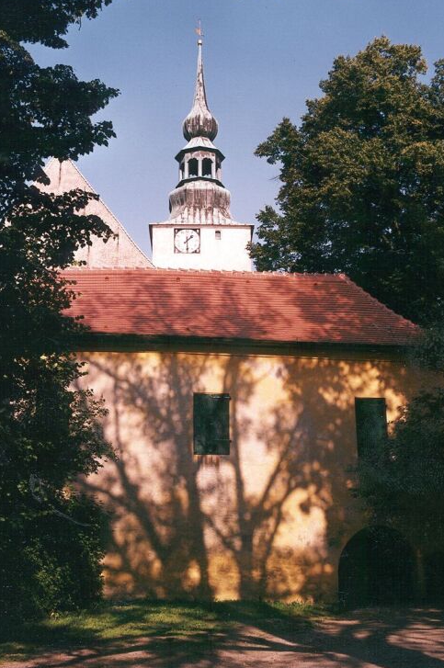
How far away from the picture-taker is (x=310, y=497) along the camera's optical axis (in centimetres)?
1691

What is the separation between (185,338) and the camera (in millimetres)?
17210

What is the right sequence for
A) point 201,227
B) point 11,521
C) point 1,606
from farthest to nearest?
point 201,227 > point 1,606 > point 11,521

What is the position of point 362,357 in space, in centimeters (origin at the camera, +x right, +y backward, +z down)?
(338, -1769, 57)

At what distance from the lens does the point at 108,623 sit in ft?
44.6

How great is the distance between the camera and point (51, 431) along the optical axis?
11.9m

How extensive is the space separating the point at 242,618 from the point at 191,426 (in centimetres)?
443

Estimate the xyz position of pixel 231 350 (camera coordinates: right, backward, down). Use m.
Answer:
(0.22, -17.45, 0.39)

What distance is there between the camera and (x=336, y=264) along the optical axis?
25988 mm

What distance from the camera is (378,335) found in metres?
17.9

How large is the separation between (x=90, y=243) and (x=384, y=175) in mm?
14348

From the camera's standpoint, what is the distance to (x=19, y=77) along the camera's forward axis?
10813mm

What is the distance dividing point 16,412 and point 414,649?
7080 millimetres

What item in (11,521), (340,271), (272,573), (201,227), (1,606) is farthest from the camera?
(201,227)

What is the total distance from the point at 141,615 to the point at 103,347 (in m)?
6.01

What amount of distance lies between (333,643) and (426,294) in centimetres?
1396

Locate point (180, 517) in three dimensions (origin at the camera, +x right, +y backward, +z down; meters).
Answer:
(-0.93, -16.52, 4.12)

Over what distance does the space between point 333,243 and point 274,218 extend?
2421mm

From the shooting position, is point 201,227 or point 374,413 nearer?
point 374,413

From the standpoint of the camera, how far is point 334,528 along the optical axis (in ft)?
55.1

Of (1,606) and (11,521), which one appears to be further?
(1,606)

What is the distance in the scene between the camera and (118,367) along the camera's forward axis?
56.4 ft

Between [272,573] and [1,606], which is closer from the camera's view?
[1,606]
